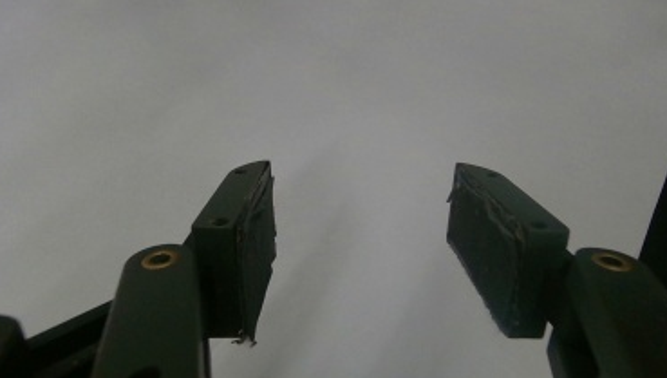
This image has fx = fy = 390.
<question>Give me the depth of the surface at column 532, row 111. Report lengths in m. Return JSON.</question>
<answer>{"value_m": 0.216}</answer>
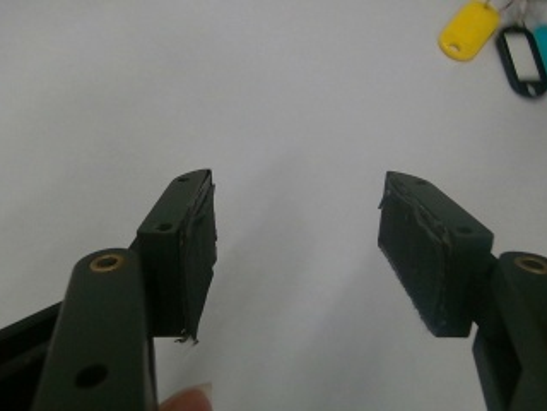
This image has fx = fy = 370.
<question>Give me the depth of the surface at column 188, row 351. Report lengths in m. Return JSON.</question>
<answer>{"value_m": 0.133}</answer>
